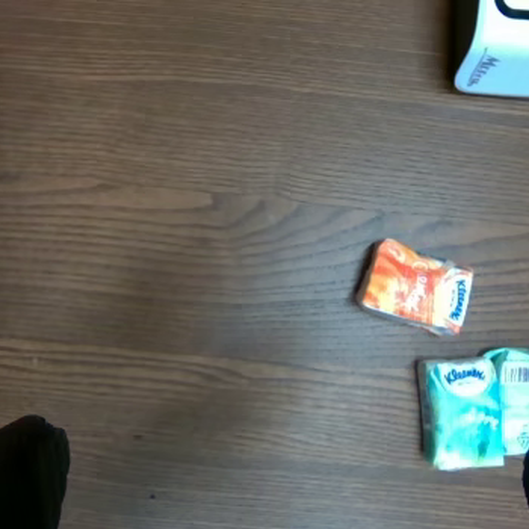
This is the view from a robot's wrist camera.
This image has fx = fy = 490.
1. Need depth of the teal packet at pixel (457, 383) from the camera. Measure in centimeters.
34.5 centimeters
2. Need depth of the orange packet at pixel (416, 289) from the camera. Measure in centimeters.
34.7 centimeters
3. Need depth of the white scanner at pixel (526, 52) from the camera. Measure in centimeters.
34.1 centimeters
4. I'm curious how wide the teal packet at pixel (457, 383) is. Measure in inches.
2.1 inches
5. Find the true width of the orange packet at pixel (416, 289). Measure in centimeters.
4.8 centimeters
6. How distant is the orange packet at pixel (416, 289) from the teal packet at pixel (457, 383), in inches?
2.8 inches
